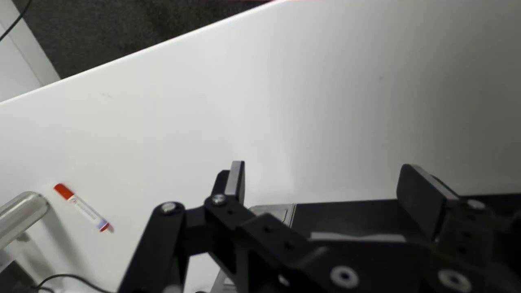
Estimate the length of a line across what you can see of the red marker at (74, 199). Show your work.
True size ~ 14.0 cm
Edge pixels: (58, 184), (106, 229)
Apparent size = sqrt((106 - 58)**2 + (229 - 184)**2) = 66 px
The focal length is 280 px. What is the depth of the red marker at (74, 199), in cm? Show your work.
Depth = focal length * true size / apparent size = 280 * 14.0 / 66 = 59.4 cm
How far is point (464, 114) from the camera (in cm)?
30.7
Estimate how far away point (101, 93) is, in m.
0.442
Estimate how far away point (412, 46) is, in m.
0.289
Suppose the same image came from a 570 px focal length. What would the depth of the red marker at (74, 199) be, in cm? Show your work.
Depth = focal length * true size / apparent size = 570 * 14.0 / 66 = 120.9 cm
